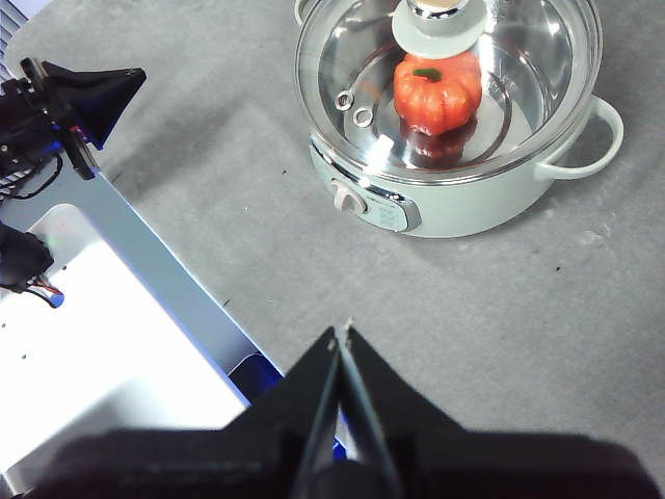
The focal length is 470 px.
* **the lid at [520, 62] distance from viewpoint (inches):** 17.5
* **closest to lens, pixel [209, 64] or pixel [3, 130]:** pixel [3, 130]
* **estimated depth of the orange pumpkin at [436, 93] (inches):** 15.7
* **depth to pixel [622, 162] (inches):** 18.0
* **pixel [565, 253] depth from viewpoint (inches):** 17.4
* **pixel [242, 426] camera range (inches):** 3.1
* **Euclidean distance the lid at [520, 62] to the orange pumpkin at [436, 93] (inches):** 4.2
